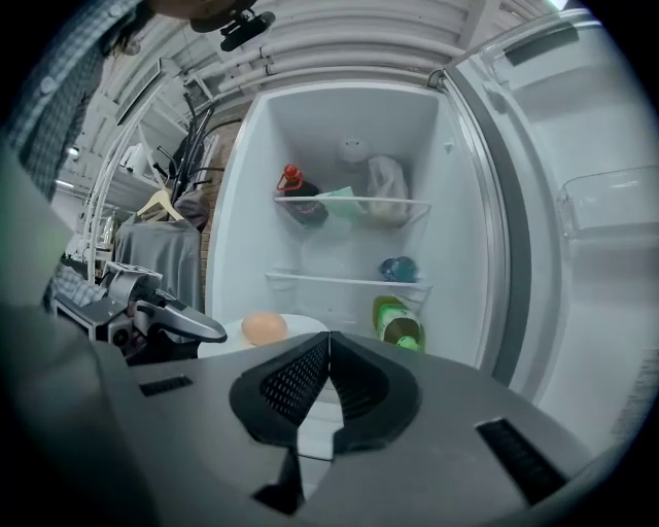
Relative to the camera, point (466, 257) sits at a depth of 0.216 m.
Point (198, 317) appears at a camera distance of 0.141 m.
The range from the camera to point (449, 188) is 0.256 m.
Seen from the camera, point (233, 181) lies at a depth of 0.246 m.
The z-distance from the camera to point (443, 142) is 0.247 m.
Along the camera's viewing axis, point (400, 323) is 0.308 m out.
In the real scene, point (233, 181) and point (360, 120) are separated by 0.346 m, point to point.
